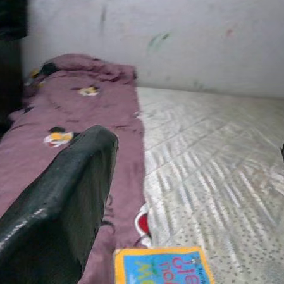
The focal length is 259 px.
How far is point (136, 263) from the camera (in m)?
0.468
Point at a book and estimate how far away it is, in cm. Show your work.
Location: (162, 267)
Edge pixels: (114, 265), (208, 265)
Apparent span = 208 - 114 = 94 px
True span ≈ 18.2 cm
Distance from the camera = focal length × true span / apparent span = 259 × 18.2 / 94 = 50.1 cm
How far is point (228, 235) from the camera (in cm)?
59.7
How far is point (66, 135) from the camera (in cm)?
83.8
